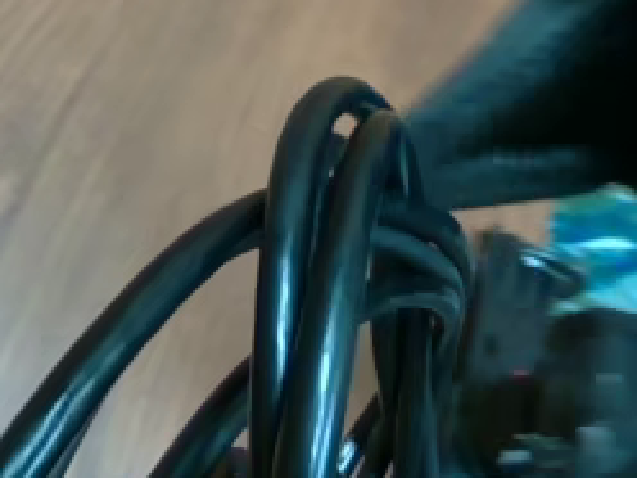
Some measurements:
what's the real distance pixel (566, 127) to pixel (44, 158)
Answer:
Looks like 36.8 cm.
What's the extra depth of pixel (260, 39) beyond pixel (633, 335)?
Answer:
Approximately 15.6 cm.
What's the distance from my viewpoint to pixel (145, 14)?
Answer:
54.1 cm.
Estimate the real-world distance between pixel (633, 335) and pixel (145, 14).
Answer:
Just about 35.5 cm.
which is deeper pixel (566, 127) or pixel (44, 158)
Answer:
Pixel (44, 158) is further away.
